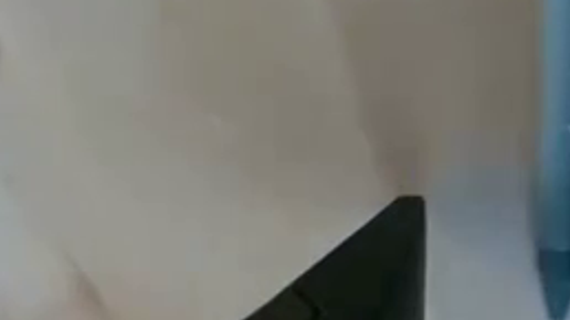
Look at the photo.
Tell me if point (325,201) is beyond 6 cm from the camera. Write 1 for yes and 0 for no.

1

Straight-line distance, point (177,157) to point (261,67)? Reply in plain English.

Close to 2.1 cm.

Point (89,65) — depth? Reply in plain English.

12.0 cm from the camera.

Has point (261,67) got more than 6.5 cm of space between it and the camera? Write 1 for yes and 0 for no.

1

